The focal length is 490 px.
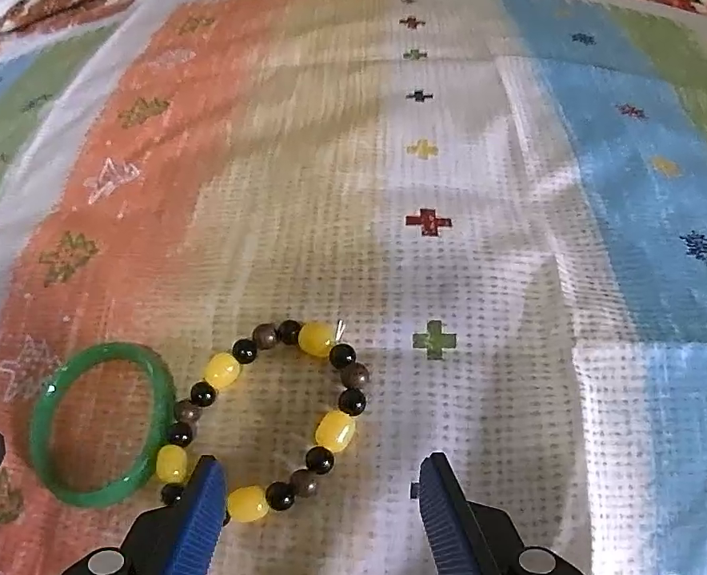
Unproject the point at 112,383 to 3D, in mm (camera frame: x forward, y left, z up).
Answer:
(191, 104, -39)

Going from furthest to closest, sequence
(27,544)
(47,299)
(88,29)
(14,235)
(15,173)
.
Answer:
(88,29), (15,173), (14,235), (47,299), (27,544)

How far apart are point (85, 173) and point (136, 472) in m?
0.212

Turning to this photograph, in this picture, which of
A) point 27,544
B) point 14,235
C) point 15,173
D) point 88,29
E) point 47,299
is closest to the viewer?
point 27,544

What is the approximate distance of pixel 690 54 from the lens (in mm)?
340

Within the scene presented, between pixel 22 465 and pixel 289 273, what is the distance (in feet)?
0.489

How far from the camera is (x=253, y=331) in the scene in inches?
7.40

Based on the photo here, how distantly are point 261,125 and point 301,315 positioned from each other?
0.144m

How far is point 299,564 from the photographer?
0.142m

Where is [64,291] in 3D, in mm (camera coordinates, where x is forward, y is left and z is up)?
(226, 151, 2)

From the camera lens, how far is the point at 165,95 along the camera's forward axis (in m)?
0.324

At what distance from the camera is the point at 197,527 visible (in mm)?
87

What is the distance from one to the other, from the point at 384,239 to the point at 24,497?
0.642 feet

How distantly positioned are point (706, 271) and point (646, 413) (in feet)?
0.297

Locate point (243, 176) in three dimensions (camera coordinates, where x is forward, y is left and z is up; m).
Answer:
(0.256, 0.058, 0.060)

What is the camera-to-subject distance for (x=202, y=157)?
272 mm

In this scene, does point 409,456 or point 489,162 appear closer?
point 409,456

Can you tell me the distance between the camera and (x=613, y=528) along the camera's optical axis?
0.438 feet

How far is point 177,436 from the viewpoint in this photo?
0.167m

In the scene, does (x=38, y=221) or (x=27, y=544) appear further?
(x=38, y=221)

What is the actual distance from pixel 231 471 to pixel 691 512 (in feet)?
0.558

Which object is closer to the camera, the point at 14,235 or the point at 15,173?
the point at 14,235

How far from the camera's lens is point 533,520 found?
140 mm
